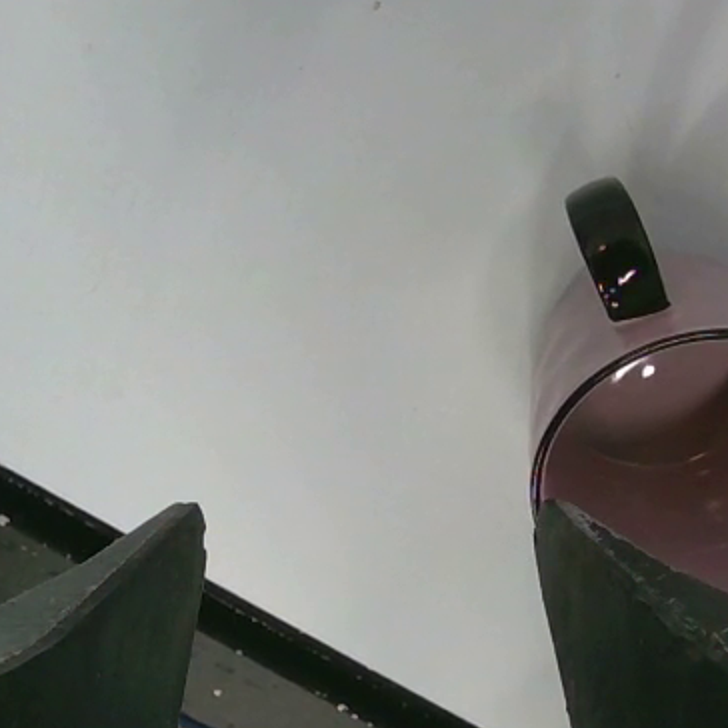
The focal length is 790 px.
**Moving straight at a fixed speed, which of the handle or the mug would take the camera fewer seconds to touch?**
The handle.

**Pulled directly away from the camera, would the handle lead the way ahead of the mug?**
No.

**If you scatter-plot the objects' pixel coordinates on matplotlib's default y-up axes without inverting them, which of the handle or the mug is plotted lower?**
The handle.

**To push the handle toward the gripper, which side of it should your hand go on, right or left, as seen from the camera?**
Right.

